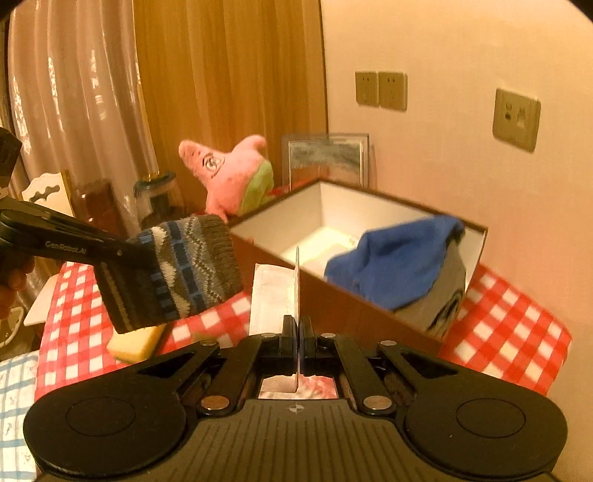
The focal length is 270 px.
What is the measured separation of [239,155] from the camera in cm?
60.8

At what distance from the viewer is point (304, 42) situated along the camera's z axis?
0.594 m

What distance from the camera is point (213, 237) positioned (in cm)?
25.6

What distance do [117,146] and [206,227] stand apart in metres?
1.328

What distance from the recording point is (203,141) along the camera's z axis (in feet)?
2.058

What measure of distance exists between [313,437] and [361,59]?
29.00 inches

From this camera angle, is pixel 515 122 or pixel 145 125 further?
pixel 145 125

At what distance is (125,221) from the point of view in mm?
551

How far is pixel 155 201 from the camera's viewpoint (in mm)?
533

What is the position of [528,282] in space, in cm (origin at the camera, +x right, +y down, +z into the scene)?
(41.8, 4.5, 36.5)

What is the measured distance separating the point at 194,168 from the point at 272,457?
660 mm

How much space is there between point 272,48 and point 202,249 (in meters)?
0.626

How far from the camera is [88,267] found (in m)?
0.548

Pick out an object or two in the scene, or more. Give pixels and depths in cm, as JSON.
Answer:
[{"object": "sock", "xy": [185, 266], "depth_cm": 23.9}, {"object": "yellow sponge", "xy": [136, 344], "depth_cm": 33.7}, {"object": "thin white packet", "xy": [270, 296], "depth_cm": 15.9}]

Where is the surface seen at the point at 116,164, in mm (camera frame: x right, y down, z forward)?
(-949, -489, 1183)

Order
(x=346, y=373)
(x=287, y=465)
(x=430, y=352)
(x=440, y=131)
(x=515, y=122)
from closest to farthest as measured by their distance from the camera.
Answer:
(x=287, y=465)
(x=346, y=373)
(x=430, y=352)
(x=515, y=122)
(x=440, y=131)

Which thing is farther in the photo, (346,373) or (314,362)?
(314,362)

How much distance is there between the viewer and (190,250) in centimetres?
24.1
